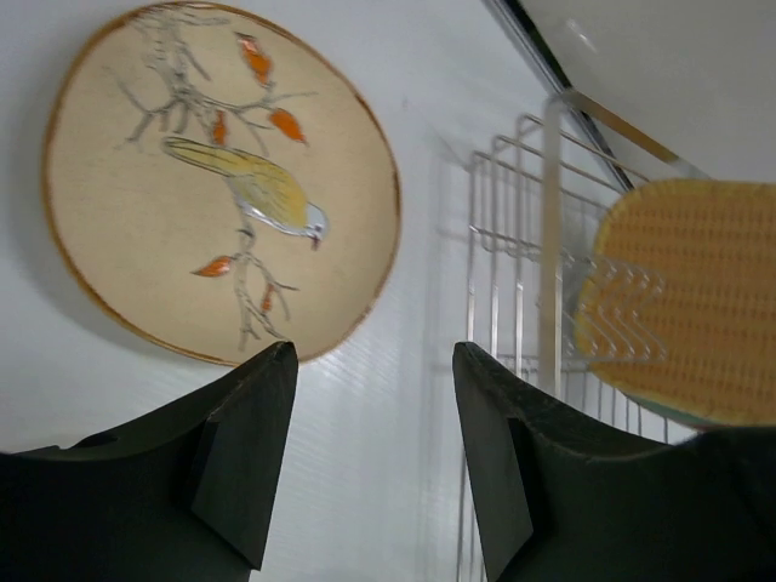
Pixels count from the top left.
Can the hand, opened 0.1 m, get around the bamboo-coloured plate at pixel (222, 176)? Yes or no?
no
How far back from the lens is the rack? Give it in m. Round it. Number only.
0.45
